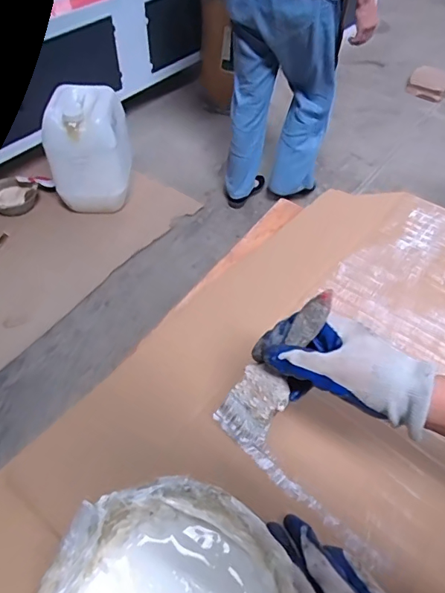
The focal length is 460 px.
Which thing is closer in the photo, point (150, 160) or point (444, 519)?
point (444, 519)

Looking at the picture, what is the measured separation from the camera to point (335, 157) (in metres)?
2.304

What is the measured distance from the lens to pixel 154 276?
5.719 ft

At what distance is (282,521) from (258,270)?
37.1 centimetres

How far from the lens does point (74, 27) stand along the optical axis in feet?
6.442

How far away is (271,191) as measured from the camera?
1.982 m

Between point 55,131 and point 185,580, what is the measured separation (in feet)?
5.390

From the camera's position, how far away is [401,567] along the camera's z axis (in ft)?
1.358

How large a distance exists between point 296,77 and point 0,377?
4.749 ft

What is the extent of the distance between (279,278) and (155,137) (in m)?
1.733

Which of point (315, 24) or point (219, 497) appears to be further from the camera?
point (315, 24)

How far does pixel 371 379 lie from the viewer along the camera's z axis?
0.362 m

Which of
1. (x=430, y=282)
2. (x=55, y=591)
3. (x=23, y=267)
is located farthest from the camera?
(x=23, y=267)

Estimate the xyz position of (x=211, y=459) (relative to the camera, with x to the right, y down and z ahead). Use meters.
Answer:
(-0.011, 0.170, 0.476)

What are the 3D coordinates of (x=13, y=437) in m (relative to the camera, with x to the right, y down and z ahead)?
(-0.617, 0.415, 1.346)

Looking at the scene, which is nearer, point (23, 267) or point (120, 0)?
point (23, 267)

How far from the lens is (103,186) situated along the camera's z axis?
181.9 centimetres

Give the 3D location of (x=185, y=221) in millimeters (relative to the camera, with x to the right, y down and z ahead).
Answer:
(-159, -327, 1977)

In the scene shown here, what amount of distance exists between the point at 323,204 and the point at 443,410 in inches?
21.41

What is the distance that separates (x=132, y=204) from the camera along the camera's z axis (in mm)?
1991

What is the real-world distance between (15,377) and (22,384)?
0.110ft

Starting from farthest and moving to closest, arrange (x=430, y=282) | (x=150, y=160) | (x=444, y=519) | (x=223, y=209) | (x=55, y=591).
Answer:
(x=150, y=160) → (x=223, y=209) → (x=430, y=282) → (x=444, y=519) → (x=55, y=591)

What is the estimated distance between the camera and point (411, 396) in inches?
13.83
